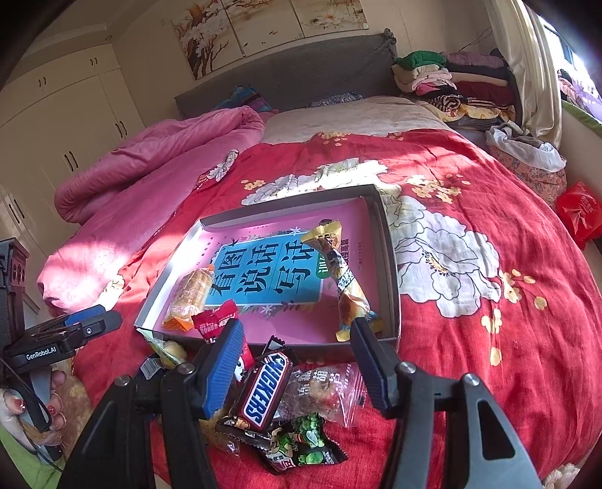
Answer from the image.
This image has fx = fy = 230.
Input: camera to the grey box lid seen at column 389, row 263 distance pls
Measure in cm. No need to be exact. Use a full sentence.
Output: The camera is separated from the grey box lid seen at column 389, row 263 by 20 cm.
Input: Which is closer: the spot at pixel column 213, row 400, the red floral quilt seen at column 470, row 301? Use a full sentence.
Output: Of the spot at pixel column 213, row 400 and the red floral quilt seen at column 470, row 301, the one in front from the camera's view is the spot at pixel column 213, row 400.
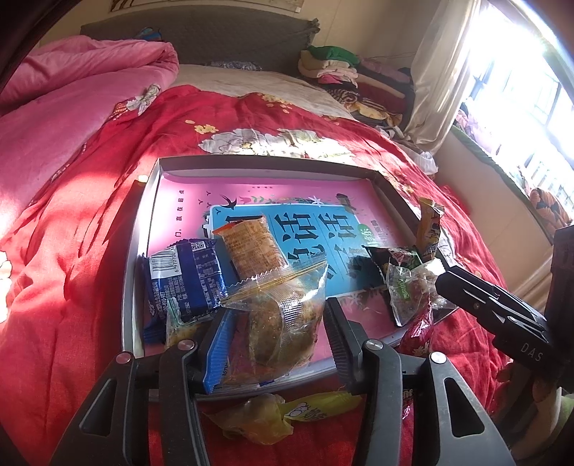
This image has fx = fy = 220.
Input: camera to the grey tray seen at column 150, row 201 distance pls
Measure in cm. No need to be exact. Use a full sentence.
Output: The camera is separated from the grey tray seen at column 150, row 201 by 18 cm.
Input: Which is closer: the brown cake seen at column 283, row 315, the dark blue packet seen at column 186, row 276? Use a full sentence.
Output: Of the brown cake seen at column 283, row 315 and the dark blue packet seen at column 186, row 276, the one in front from the camera's view is the brown cake.
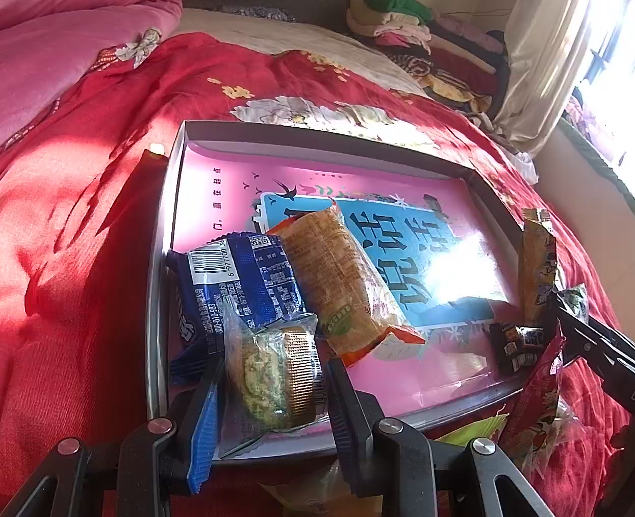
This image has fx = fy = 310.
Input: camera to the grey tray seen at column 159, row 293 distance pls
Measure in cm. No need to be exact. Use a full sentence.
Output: The camera is separated from the grey tray seen at column 159, row 293 by 12 cm.
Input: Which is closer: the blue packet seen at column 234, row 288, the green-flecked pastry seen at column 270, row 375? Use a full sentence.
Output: Of the blue packet seen at column 234, row 288 and the green-flecked pastry seen at column 270, row 375, the one in front from the camera's view is the green-flecked pastry.
